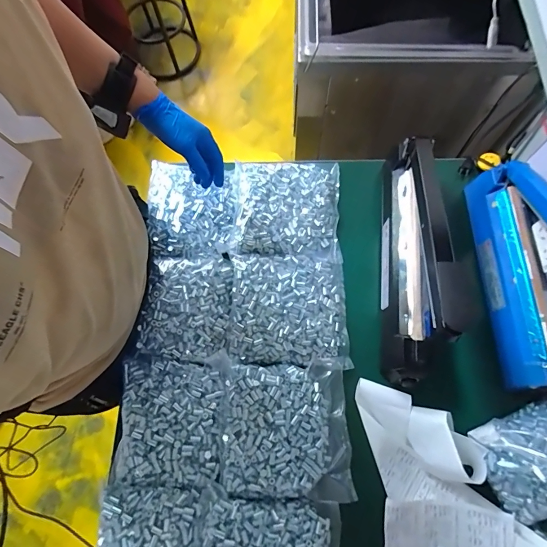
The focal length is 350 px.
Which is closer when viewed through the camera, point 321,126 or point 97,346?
point 97,346

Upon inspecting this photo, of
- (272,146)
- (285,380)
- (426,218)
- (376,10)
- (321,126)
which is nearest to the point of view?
(426,218)

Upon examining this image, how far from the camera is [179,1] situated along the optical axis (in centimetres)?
171.6

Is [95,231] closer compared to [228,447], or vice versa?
[95,231]

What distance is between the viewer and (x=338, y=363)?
0.624 meters

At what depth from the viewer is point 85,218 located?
31.2cm

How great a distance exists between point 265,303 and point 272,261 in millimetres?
89

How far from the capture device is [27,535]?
3.837 ft

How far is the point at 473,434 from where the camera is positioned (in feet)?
1.760

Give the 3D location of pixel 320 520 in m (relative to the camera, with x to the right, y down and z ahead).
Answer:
(0.073, 0.380, 0.546)

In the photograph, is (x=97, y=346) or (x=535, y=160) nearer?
(x=97, y=346)

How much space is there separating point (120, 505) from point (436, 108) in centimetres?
99.5

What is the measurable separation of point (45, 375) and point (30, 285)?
9.2 cm

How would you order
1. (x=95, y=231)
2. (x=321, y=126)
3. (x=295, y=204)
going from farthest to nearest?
(x=321, y=126), (x=295, y=204), (x=95, y=231)

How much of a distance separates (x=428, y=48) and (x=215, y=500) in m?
0.860

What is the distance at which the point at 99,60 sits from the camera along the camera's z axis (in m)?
0.455

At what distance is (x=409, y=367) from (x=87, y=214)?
18.89 inches

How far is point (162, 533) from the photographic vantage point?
52.1cm

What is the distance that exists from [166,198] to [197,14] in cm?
184.8

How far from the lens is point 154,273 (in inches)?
26.06

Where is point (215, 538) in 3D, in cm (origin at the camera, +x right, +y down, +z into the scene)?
(-8.4, 38.8, 51.9)

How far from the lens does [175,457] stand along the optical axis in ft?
1.836

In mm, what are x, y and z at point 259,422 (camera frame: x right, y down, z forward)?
(-22, 237, 562)
